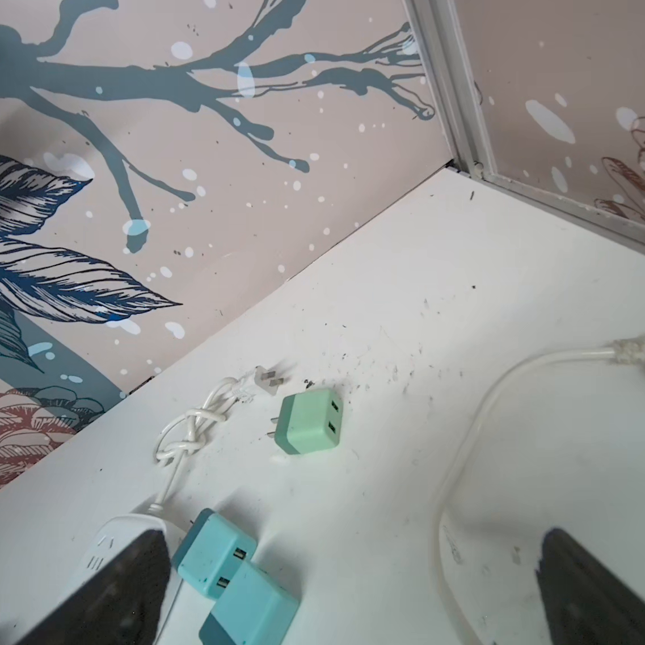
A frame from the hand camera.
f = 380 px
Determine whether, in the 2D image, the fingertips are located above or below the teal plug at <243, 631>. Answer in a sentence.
In the 2D image, the fingertips are above the teal plug at <243, 631>.
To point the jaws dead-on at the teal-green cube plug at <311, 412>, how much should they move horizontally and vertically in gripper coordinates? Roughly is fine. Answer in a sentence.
The sideways and vertical offset from the gripper's axis to the teal-green cube plug at <311, 412> is 0.03 metres to the left and 0.10 metres down.
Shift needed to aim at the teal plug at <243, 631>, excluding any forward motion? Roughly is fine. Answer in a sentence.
Adjust 0.06 metres to the left and 0.15 metres down.
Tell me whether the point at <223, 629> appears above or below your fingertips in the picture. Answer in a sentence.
In the picture, the point at <223, 629> is below the fingertips.
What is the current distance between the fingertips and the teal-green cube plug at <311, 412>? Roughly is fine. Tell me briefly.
Roughly 0.21 metres.
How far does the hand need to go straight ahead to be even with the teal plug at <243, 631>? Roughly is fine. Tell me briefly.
Close to 0.06 metres.
